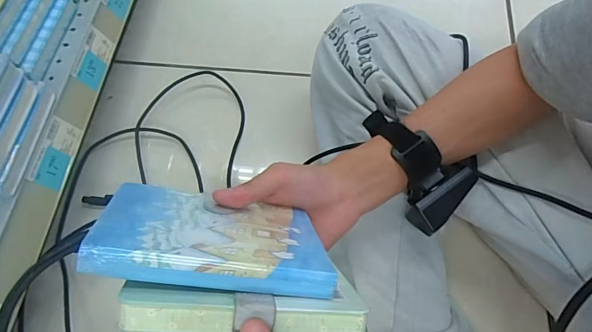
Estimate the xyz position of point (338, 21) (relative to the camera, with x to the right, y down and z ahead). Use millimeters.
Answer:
(47, -160, 448)

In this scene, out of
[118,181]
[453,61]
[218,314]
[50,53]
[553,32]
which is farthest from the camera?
[118,181]

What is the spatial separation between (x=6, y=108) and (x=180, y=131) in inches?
8.19

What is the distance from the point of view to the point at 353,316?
239mm

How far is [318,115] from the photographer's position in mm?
465

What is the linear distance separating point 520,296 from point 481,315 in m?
0.051

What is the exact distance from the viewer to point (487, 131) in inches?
14.38

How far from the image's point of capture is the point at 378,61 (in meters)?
0.422

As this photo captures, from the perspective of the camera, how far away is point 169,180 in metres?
0.541

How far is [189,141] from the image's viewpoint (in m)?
0.556

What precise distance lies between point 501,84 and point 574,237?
0.469 ft

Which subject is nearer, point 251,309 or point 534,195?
point 251,309

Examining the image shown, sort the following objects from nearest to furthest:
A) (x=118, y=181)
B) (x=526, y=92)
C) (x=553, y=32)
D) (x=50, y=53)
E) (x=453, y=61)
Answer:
(x=553, y=32), (x=526, y=92), (x=453, y=61), (x=50, y=53), (x=118, y=181)

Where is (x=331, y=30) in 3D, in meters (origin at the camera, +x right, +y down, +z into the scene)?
(0.040, -0.153, 0.453)

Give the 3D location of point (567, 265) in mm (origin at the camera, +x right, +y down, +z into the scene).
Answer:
(228, 84, 338)

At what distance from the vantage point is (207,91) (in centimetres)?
59.0

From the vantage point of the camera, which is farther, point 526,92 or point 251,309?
point 526,92

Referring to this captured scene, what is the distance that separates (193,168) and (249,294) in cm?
33.9

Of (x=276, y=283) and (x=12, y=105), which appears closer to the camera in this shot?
(x=276, y=283)

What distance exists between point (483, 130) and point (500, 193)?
0.065 metres

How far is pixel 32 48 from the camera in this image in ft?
1.508

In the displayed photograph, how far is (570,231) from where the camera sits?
0.340 m

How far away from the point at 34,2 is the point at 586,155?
1.999 feet
